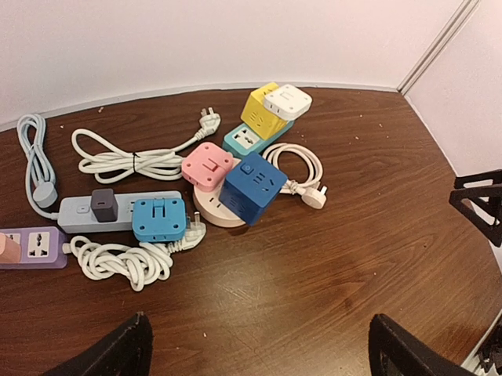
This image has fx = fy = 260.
> From the tips of the fingers, how far is it to the grey power strip located at (77, 218) (mm)?
303 millimeters
> Measure the sideways offset of the socket located at (41, 243) from the jaws. (in mm)
left by 281 millimeters
> What's the along-axis gap between the gripper tips and the socket located at (41, 243) (mm)?
143 millimeters
